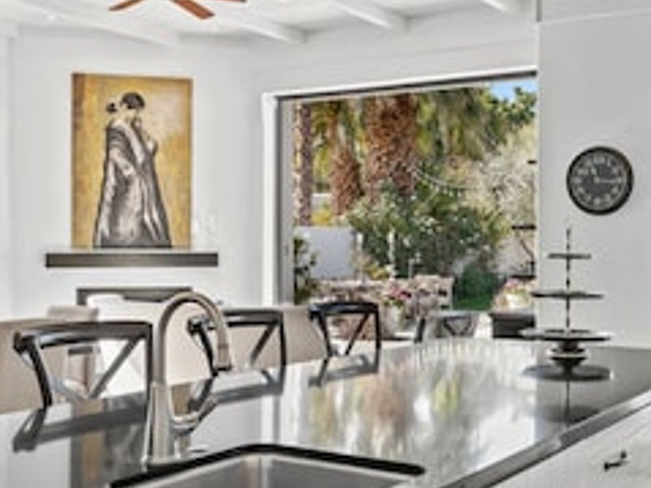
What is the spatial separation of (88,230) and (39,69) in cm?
138

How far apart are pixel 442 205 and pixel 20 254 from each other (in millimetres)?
5632

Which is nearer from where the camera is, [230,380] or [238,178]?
[230,380]

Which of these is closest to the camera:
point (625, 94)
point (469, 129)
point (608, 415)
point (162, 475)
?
point (162, 475)

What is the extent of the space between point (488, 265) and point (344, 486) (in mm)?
10441

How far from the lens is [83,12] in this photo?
7516mm

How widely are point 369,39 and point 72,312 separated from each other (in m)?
3.57

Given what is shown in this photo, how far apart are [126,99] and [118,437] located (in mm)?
6757

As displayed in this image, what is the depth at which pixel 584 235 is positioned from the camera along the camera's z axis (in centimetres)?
513

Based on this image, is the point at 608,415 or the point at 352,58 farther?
the point at 352,58

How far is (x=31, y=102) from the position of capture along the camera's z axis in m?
8.11

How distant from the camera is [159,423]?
169 centimetres

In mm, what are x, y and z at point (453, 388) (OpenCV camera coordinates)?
(346, 387, 2486)

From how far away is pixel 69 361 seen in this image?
5.77 m

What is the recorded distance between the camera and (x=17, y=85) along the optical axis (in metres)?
8.10

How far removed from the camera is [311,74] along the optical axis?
828cm

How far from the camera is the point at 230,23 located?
25.4ft

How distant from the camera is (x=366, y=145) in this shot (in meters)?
12.3

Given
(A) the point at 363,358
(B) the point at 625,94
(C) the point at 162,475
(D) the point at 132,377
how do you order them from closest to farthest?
(C) the point at 162,475
(A) the point at 363,358
(B) the point at 625,94
(D) the point at 132,377

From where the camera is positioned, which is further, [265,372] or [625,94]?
[625,94]

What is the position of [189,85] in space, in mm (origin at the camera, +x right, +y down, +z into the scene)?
(-1162, -1370, 8431)

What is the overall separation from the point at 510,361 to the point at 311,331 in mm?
2173

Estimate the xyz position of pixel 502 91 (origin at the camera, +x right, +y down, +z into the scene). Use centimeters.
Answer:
(227, -193, 1190)
